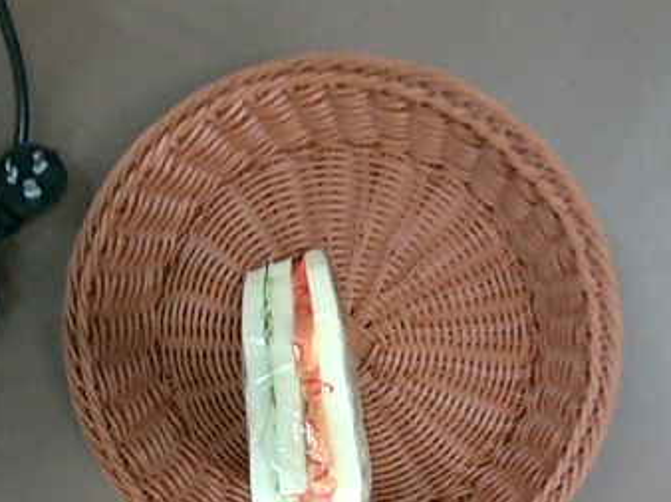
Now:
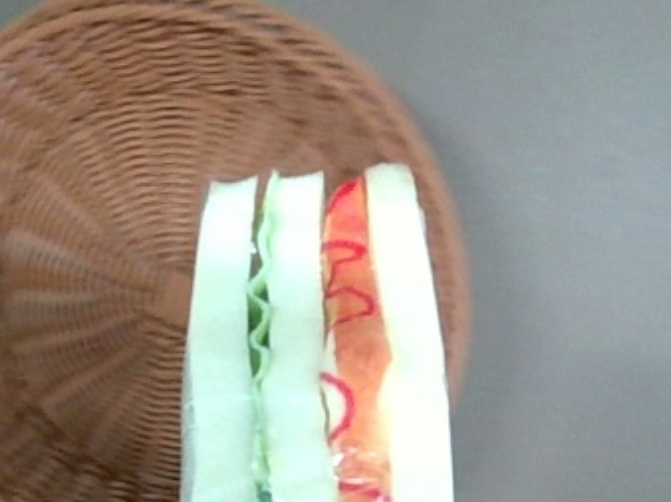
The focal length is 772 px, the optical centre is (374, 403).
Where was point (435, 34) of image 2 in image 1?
[629, 159]
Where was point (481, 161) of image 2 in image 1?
[637, 280]
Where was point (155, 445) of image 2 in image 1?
hidden
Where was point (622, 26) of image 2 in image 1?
out of view
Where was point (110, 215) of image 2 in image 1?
[292, 245]
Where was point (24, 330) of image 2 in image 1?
[180, 328]
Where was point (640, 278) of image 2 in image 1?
out of view
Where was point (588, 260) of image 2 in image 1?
out of view
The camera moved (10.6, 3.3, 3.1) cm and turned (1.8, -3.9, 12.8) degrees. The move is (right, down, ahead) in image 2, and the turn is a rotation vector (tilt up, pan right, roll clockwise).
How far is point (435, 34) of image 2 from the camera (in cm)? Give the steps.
Same point in image 1: (629, 159)
Lens distortion: small
Corrected for the turn = (629, 159) rotated by (-1.8, 3.9, -12.8) degrees = (626, 123)
Parallax in x = 626 − 435 = 191 px
Pixels from centre = 626 − 374 = 252 px
Depth = (focal length × move right − pixels from centre × move ahead) ÷ parallax = (772 × 10.6 − 252 × 3.1) ÷ 191 = (8183.2 − 781.2) ÷ 191 = 7402 ÷ 191 = 38.8 cm
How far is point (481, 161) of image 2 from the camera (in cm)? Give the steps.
Same point in image 1: (637, 280)
Lens distortion: small
Corrected for the turn = (637, 280) rotated by (-1.8, 3.9, -12.8) degrees = (663, 240)
Parallax in x = 663 − 481 = 182 px
Pixels from centre = 663 − 374 = 289 px
Depth = (focal length × move right − pixels from centre × move ahead) ÷ parallax = (772 × 10.6 − 289 × 3.1) ÷ 182 = (8183.2 − 895.9) ÷ 182 = 7287.3 ÷ 182 = 40.0 cm
